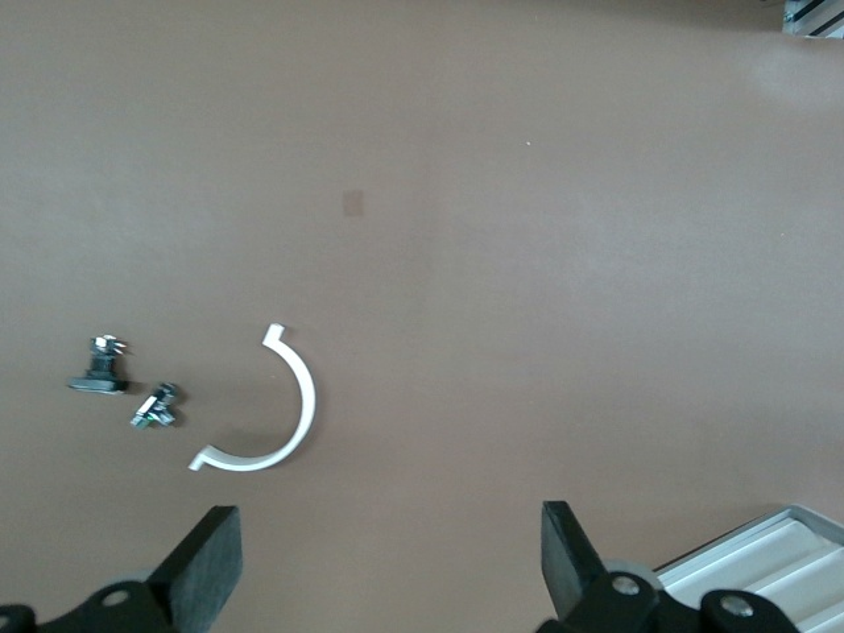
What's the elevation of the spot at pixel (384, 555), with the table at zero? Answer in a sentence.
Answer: Its height is 0.0 cm.
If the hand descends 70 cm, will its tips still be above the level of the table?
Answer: no
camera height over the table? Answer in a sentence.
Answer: The camera is at 60.4 cm.
